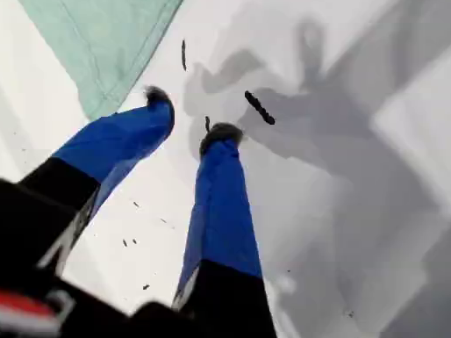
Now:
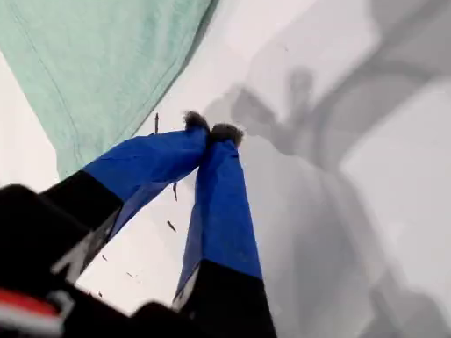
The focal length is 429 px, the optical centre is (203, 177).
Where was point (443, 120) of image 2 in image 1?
out of view
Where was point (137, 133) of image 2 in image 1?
[154, 57]
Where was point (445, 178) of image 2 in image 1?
out of view
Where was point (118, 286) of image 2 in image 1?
[150, 232]
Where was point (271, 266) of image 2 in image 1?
[317, 201]
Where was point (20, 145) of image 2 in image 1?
[38, 88]
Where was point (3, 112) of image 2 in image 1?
[17, 54]
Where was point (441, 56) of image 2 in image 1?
out of view
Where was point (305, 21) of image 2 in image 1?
out of view
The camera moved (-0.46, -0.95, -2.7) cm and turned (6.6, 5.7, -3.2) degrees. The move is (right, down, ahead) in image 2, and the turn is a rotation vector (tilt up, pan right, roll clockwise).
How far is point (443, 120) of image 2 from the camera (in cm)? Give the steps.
In image 1: out of view, so can't triangulate
Estimated depth ≈ 13.2 cm
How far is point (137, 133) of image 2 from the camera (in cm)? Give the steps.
In image 1: (154, 57)
Lens distortion: small
Without the rotation = (154, 57) rotated by (-6.6, -5.7, 3.2) degrees = (117, 104)
Disparity in y = 104 − 133 = -29 px
Pixels from centre = 104 − 177 = -73 px
Depth = (focal length × move down − pixels from centre × move ahead) / disparity = (429 × (-0.95) − (-73) × (-2.7)) / (-29) = (-407.55 − 197.1) / (-29) = -604.65 / (-29) = 20.8 cm
